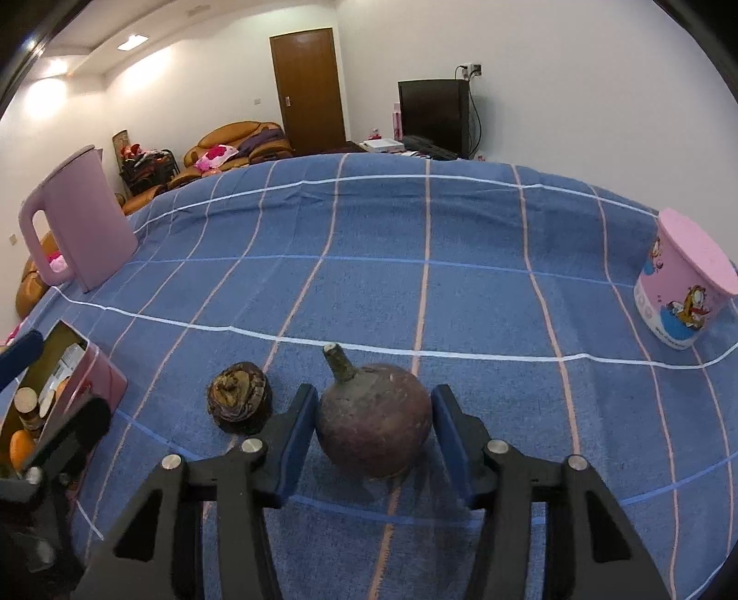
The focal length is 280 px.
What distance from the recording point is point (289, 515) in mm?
103

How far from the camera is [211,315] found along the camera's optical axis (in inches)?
7.97

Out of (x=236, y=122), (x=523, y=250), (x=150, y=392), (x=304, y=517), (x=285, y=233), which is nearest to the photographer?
(x=304, y=517)

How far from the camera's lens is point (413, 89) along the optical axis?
1338 mm

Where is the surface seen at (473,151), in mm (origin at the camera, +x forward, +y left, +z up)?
(1278, -552, 903)

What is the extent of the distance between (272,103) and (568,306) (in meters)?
4.380

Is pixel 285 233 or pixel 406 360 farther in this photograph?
pixel 285 233

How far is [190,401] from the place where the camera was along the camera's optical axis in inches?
5.81

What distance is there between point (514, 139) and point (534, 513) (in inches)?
55.78

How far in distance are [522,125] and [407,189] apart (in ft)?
3.849

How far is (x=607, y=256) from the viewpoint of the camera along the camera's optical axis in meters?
0.197

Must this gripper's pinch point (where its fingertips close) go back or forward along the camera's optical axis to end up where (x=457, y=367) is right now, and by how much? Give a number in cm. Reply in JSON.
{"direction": "forward", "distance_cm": 2.3}

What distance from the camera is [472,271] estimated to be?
211mm

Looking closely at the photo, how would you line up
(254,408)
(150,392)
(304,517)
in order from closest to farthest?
1. (304,517)
2. (254,408)
3. (150,392)

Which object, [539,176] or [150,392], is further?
[539,176]

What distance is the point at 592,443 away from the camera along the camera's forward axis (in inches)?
3.98

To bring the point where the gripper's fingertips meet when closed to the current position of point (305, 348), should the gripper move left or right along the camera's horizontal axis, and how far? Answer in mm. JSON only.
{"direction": "left", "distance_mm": 43}

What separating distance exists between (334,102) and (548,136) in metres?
3.677

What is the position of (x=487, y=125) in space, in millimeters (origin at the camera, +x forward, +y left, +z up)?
(1121, -591, 988)

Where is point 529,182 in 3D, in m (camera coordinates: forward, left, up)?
(0.217, -0.149, 0.129)

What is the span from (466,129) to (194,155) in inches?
131.40

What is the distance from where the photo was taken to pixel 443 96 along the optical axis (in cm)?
113.1

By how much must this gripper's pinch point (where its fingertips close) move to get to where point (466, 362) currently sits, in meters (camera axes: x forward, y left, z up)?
(0.025, -0.052, 0.011)

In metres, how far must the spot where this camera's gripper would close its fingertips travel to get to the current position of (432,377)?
0.038

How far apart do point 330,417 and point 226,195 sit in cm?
31.6

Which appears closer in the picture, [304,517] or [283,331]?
[304,517]

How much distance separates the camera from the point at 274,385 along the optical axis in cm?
15.5
